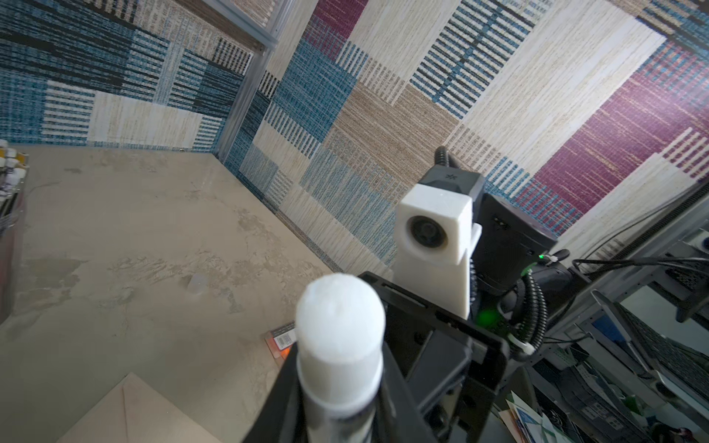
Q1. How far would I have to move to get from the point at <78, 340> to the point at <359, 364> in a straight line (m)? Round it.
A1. About 0.41 meters

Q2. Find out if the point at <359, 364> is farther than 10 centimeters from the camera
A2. No

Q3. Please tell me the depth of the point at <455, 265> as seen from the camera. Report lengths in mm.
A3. About 129 millimeters

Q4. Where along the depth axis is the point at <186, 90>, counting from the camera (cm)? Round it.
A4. About 66 centimeters

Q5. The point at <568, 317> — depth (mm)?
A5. About 573 millimeters

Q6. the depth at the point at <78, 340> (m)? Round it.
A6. About 0.30 meters

